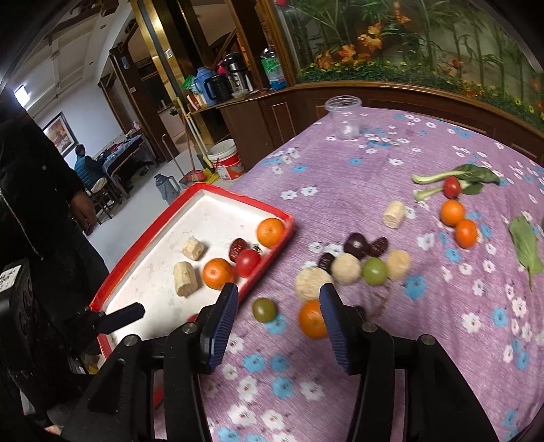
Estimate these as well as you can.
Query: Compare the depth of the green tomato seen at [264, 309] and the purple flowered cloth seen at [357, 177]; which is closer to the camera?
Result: That's the green tomato.
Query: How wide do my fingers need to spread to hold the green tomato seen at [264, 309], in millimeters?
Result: 25 millimeters, roughly.
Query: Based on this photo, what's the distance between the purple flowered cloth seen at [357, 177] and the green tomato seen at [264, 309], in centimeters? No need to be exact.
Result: Somewhere around 24 centimeters.
